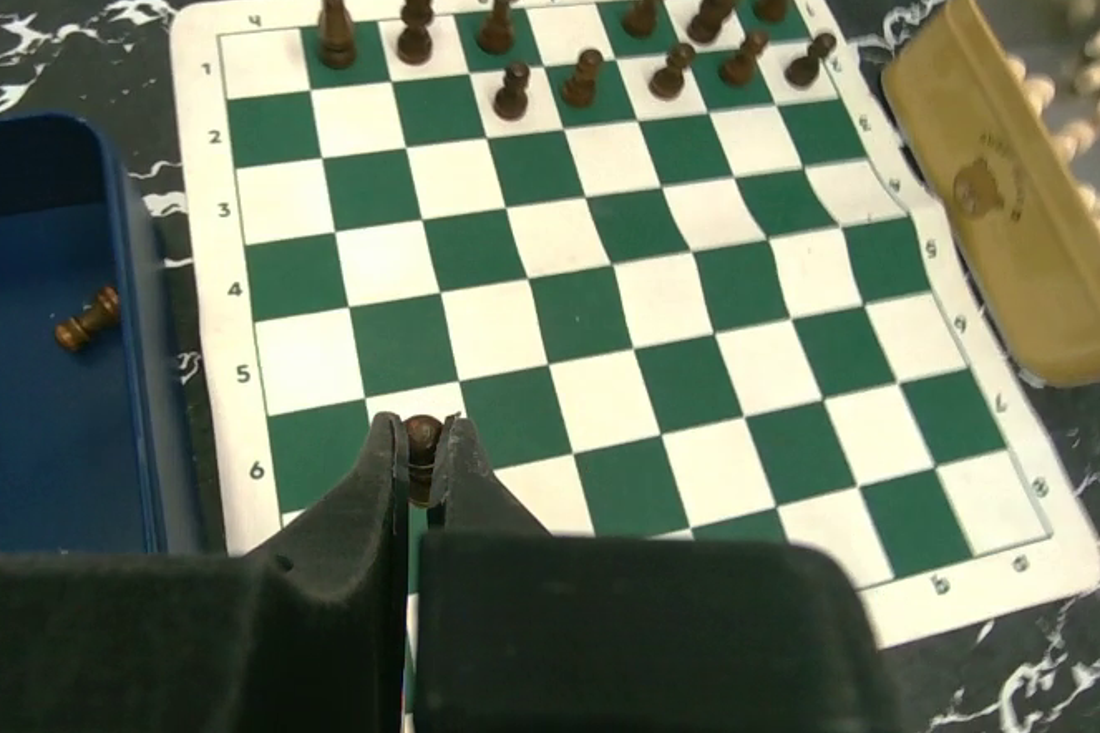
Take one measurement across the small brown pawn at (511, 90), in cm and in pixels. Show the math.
True size ≈ 2.6 cm
Edge pixels: (508, 120), (514, 62)
Size in the image = sqrt((514 - 508)^2 + (120 - 62)^2) = 58 px
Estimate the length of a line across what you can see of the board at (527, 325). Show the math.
True size ≈ 33.3 cm
Edge pixels: (205, 354), (967, 287)
Size in the image = sqrt((967 - 205)^2 + (354 - 287)^2) = 765 px
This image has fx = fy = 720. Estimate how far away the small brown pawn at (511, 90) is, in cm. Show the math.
Distance = focal length * true size / size in the image = 720 * 2.6 / 58 = 32.3 cm
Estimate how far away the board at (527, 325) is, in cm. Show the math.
Distance = focal length * true size / size in the image = 720 * 33.3 / 765 = 31.3 cm
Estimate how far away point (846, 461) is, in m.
0.289
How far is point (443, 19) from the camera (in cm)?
34.7
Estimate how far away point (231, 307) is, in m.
0.282
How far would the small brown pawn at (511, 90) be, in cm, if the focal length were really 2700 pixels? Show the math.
Distance = focal length * true size / size in the image = 2700 * 2.6 / 58 = 121.0 cm
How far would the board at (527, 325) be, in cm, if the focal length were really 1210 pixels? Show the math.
Distance = focal length * true size / size in the image = 1210 * 33.3 / 765 = 52.7 cm
